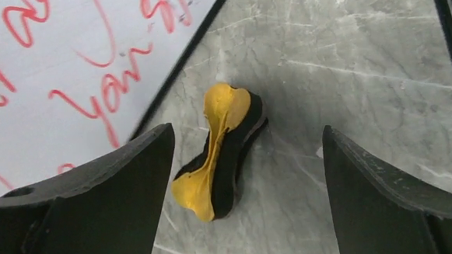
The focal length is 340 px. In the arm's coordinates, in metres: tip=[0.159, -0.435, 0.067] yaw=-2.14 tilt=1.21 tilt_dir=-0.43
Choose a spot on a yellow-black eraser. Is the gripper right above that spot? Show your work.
Yellow-black eraser: pixel (219, 149)
Going straight down, the gripper lands at: (281, 149)
Error right in the picture ≈ -0.026 m
Error up in the picture ≈ -0.002 m
Picture right, in the arm's axes = (cos(yaw), sin(yaw)) = (cos(-2.14), sin(-2.14)) = (-0.539, -0.842)
Picture up, in the arm's axes = (-sin(yaw), cos(yaw)) = (0.842, -0.539)
Move = error right * picture right + error up * picture up = -0.026 * (-0.539, -0.842) + (-0.002) * (0.842, -0.539) = (0.012, 0.023) m
New position = tip + move = (0.159, -0.435) + (0.012, 0.023) = (0.171, -0.412) m
Length of the move = sqrt(0.012^2 + 0.023^2) = 0.026 m
Lined up (within 0.02 m)? 0.026 >= 0.02, so no
